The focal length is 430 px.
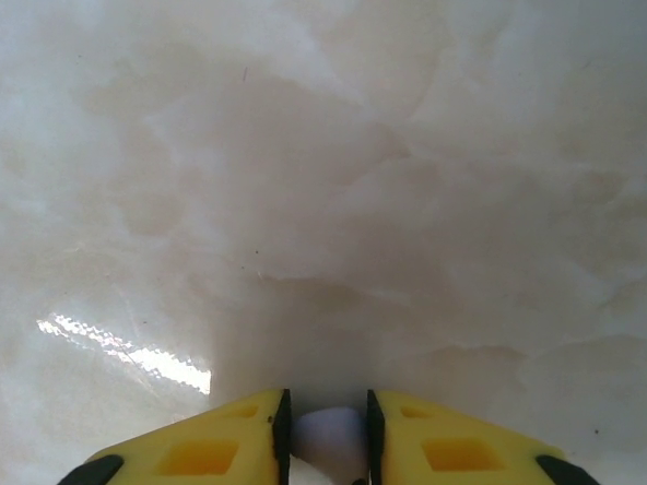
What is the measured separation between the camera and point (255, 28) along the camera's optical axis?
0.082 meters

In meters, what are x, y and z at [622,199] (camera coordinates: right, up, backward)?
(0.059, 0.009, -0.084)

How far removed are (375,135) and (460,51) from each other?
0.073ft

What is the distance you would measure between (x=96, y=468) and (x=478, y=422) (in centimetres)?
6.1

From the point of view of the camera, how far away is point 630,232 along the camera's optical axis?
8.5 centimetres

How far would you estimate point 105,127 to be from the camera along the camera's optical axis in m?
0.086

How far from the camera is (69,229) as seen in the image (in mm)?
89

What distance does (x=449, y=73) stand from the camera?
82mm

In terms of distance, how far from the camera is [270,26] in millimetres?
82

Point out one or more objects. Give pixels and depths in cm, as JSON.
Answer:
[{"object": "pale lilac earbud", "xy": [331, 432], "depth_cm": 8.4}]

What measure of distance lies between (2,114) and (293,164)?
5.9cm

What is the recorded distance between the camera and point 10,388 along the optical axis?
0.095 meters

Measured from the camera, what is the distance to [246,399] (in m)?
0.083

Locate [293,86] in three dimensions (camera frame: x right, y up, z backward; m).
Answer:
(-0.006, 0.030, -0.084)

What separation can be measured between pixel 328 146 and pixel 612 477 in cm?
9.5
